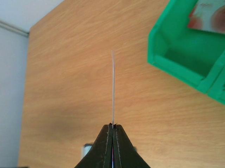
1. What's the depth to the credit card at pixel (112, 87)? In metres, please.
about 0.361 metres
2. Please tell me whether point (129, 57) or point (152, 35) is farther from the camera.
point (129, 57)
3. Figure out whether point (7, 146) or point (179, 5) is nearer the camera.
point (179, 5)
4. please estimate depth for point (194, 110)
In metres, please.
about 0.250 metres
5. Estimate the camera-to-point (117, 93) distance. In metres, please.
about 0.350 metres
